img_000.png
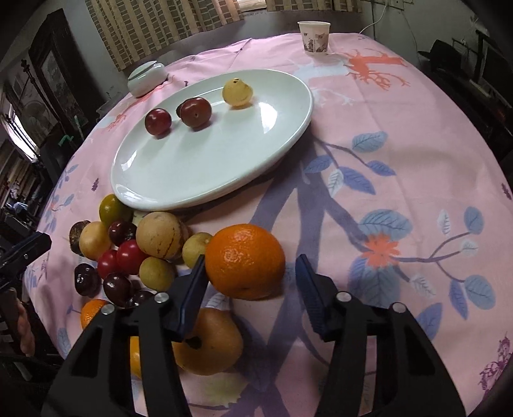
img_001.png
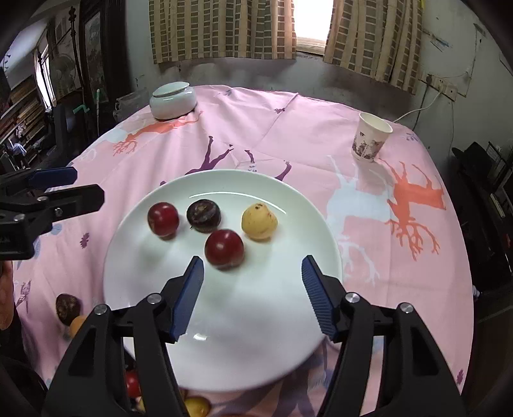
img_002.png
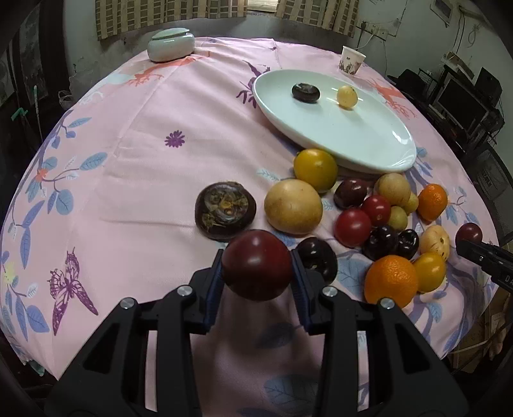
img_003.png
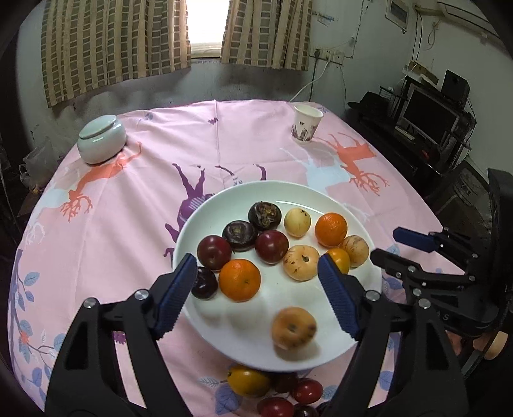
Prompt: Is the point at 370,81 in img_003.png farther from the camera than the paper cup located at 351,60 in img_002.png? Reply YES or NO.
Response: YES

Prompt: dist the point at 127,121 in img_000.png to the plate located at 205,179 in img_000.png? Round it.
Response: Roughly 36 cm

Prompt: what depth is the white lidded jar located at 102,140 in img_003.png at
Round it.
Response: Roughly 32 cm

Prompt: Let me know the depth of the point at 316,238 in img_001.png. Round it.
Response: Roughly 21 cm

